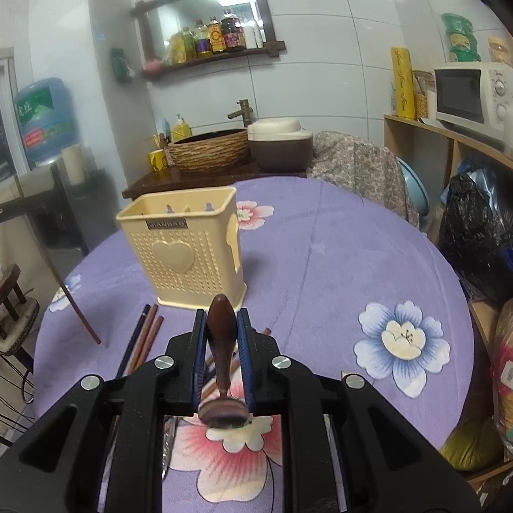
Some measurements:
<question>The cream holder: how wide?</question>
<answer>Roughly 5.3 inches.</answer>
<question>The glossy brown wooden spoon is how far from the camera?</question>
<answer>That's 4.5 inches.</answer>
